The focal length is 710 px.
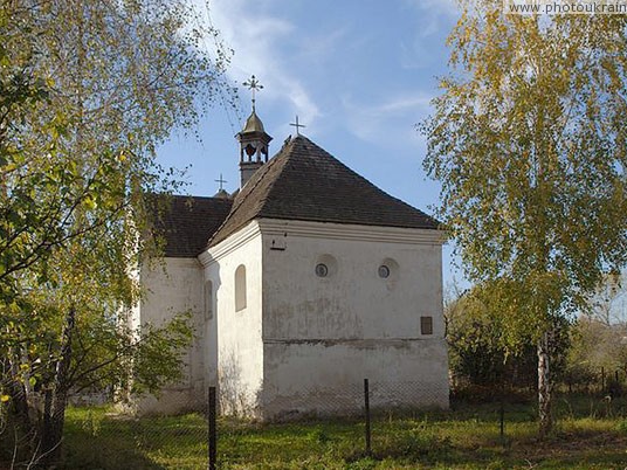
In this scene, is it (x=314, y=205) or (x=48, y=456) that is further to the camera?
(x=314, y=205)

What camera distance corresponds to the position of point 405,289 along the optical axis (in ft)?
64.0

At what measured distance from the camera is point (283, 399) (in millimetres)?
17416

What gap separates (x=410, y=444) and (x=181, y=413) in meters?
11.3

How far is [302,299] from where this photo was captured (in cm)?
1813

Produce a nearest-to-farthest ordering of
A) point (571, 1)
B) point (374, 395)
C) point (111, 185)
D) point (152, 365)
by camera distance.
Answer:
point (111, 185), point (152, 365), point (571, 1), point (374, 395)

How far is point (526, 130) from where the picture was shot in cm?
1369

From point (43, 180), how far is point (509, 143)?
10.4 m

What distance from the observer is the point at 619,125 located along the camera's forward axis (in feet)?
44.9

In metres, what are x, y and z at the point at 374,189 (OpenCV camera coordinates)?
(1.76, -1.29, 20.39)

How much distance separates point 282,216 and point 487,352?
9.03 m

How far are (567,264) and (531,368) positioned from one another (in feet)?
35.3

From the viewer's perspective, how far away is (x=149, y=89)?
1133 cm

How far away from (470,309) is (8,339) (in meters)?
11.0

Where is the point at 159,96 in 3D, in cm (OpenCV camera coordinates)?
(-247, -223, 1149)

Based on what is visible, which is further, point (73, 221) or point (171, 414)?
point (171, 414)

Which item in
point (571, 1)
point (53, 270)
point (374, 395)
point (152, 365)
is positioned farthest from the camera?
point (374, 395)

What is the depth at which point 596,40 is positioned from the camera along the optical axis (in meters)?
13.9

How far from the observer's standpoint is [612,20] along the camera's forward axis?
544 inches

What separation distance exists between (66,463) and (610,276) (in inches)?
420

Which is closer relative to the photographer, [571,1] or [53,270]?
[53,270]

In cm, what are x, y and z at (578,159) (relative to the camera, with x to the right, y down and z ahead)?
(506, -144, 1355)

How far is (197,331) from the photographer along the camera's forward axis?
73.5ft
